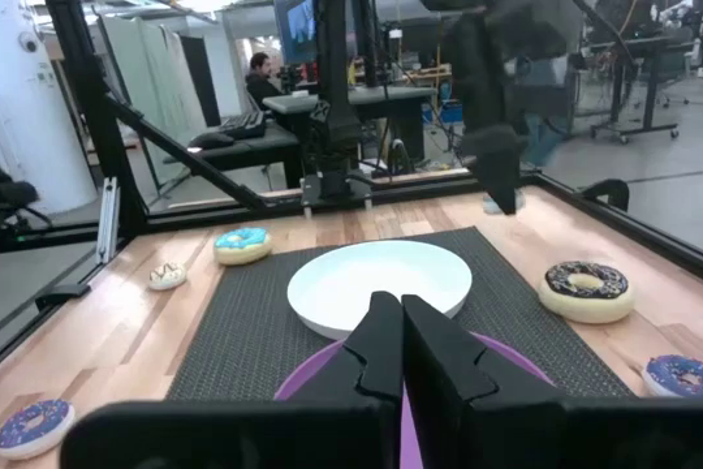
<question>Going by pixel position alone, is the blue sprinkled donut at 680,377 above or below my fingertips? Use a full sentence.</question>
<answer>The blue sprinkled donut at 680,377 appears below the fingertips in the photo.</answer>
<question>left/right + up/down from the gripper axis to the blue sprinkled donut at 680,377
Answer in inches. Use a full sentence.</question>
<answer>In the end effector's frame, pointing the fingers straight at the blue sprinkled donut at 680,377 calls for a shift of 8.4 inches to the right and 5.5 inches down.</answer>
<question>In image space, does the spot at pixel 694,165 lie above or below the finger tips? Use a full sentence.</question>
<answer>In the shot, the spot at pixel 694,165 is above the finger tips.</answer>
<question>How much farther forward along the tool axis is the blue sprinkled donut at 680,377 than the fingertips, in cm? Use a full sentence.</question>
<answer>The fingertips would draw even with the blue sprinkled donut at 680,377 after a forward move of 14.7 centimeters.</answer>
